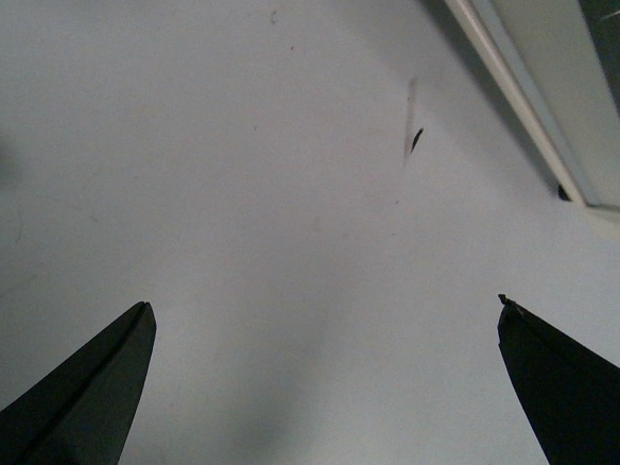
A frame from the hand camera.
How big is the sideways gap from the hand to the small dark fleck at pixel (415,139), and which way? Measure in m. A rough figure will do. Use signs: + is right.
Answer:
0.06
Along the tool's pointing axis, how far past the tip is the small dark fleck at pixel (415,139)? Measure in m. A rough figure will do.
Answer:
0.13
